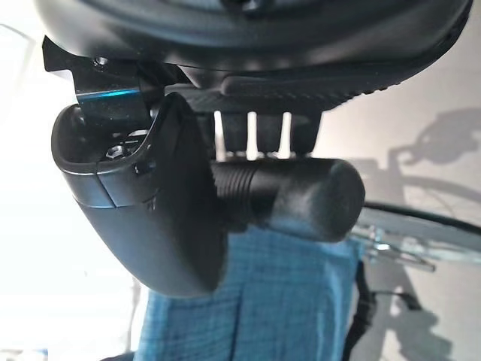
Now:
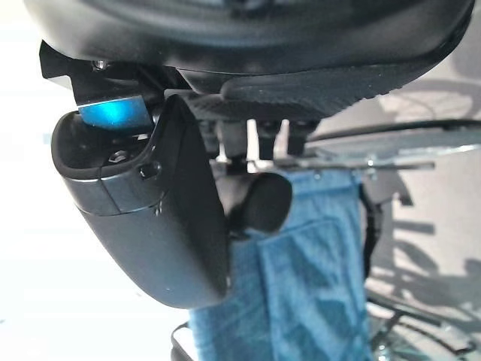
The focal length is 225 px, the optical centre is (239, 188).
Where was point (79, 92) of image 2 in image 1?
on the gripper
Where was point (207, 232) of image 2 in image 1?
on the gripper
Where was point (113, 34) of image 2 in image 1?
on the gripper
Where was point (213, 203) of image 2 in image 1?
on the gripper
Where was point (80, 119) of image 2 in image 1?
on the gripper
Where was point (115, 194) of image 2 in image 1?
on the gripper
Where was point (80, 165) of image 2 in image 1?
on the gripper
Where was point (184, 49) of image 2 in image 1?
on the gripper
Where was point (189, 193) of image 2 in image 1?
on the gripper
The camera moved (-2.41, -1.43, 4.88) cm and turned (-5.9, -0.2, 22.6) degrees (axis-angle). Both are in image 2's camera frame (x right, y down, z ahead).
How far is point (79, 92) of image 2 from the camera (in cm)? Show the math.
Same point in image 1: it moves with the camera, so can't triangulate
Depth by eye ≈ 5.6 cm
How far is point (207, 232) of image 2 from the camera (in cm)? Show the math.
Same point in image 1: it moves with the camera, so can't triangulate
Depth by eye ≈ 7.3 cm
